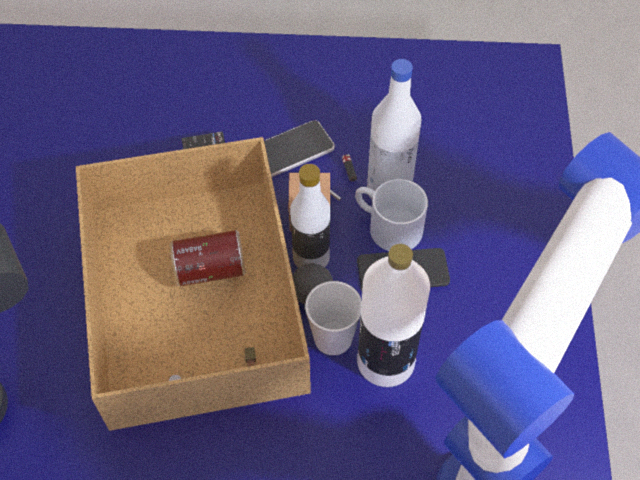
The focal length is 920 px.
**How far off is the bottle at (310,220) from whoever took this picture, in metres?**
About 1.4 metres

**How far off is the spot at (387,6) from whoever took this picture, in metres?**
About 2.8 metres

**How far off is the cup at (333,314) from whoever took this picture, in metres?**
About 1.4 metres

**How far off is the can at (207,258) from whoever took this picture, in metres?**
About 1.4 metres

